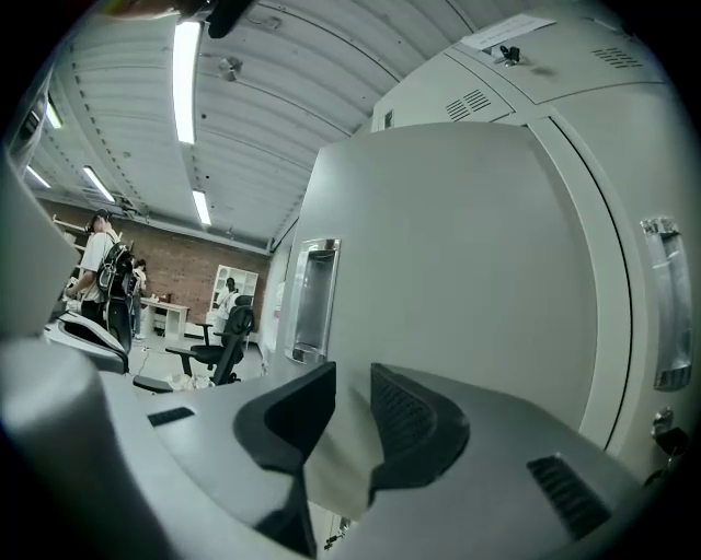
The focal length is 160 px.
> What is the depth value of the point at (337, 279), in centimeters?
~13.4 centimeters
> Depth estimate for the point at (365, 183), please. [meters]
~0.139 meters
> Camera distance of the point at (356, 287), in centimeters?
~12.8 centimeters
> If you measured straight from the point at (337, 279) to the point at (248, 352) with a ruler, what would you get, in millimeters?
~4227 millimeters
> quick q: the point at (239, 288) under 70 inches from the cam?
No
